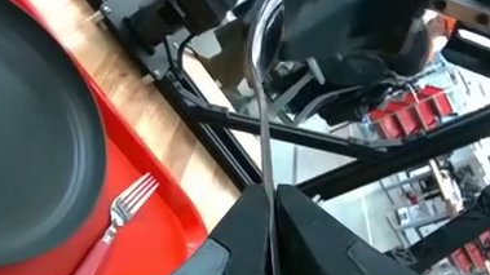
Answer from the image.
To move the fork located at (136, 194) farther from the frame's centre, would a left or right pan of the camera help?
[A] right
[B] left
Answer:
A
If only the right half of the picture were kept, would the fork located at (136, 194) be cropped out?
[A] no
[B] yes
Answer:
B
